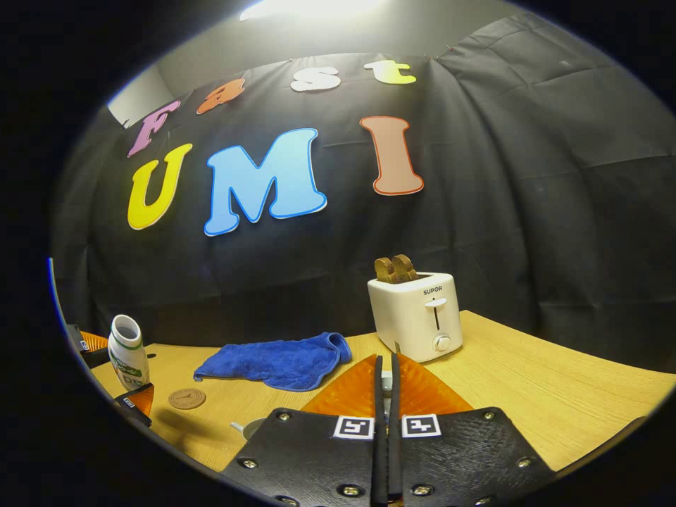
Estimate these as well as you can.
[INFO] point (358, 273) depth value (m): 0.57
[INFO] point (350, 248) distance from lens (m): 0.57
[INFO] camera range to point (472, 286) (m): 0.54
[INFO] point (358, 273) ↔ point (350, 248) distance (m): 0.07
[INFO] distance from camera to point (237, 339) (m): 0.56
